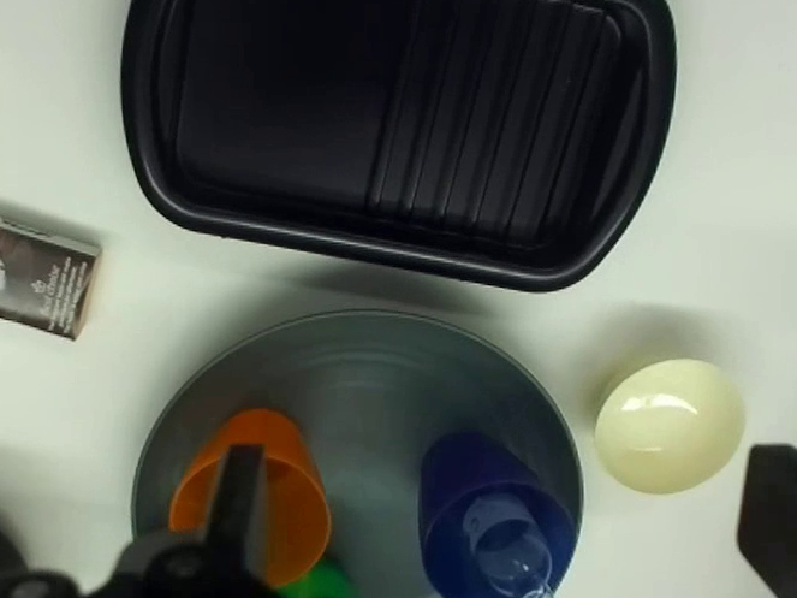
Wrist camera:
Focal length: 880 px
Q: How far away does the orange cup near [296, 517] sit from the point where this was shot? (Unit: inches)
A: 17.8
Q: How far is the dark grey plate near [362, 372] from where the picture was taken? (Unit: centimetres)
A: 48.7
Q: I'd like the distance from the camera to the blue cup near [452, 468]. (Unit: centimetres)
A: 46.4
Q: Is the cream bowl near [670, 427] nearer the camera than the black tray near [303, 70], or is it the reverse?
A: black tray
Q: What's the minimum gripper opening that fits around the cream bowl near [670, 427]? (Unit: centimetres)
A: 8.2
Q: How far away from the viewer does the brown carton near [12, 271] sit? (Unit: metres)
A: 0.442
